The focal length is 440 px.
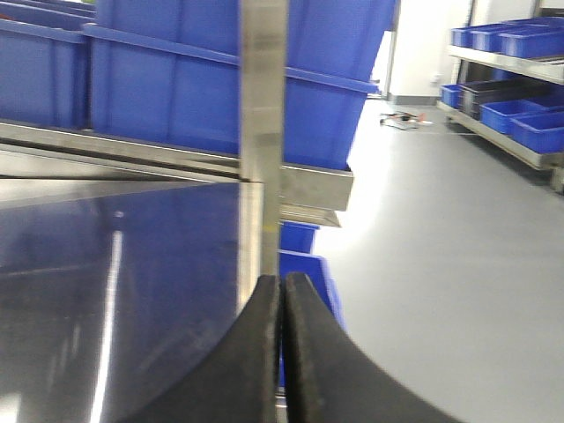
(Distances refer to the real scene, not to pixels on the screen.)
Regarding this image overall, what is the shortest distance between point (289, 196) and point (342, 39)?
10.46 inches

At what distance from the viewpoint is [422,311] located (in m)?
1.62

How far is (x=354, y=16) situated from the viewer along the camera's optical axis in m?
0.67

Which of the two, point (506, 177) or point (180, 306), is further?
point (506, 177)

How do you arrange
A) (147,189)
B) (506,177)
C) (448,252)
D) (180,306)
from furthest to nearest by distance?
1. (506,177)
2. (448,252)
3. (147,189)
4. (180,306)

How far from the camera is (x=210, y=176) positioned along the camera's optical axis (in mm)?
694

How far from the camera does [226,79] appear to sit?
704mm

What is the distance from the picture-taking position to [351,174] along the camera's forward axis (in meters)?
0.74

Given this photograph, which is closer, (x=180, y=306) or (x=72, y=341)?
(x=72, y=341)

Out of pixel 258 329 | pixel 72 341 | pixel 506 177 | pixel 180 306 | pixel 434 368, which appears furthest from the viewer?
pixel 506 177

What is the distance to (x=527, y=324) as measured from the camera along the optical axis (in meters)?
1.56

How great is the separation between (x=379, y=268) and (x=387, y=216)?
1.707 feet

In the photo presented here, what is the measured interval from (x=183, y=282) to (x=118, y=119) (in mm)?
415

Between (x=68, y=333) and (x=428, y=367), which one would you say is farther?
(x=428, y=367)

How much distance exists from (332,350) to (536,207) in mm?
2765

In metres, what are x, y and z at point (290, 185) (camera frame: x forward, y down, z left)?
(0.733, -0.020, -0.015)

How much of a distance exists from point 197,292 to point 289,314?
1.070 ft

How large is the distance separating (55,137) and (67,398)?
19.71 inches

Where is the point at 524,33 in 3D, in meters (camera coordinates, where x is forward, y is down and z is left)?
(3.182, -1.191, -1.772)

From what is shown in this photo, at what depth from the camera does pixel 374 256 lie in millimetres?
1959

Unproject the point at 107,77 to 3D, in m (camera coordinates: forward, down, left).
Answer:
(0.701, -0.193, 0.279)

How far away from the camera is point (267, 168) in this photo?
667 millimetres

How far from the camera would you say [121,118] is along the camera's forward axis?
72.9cm
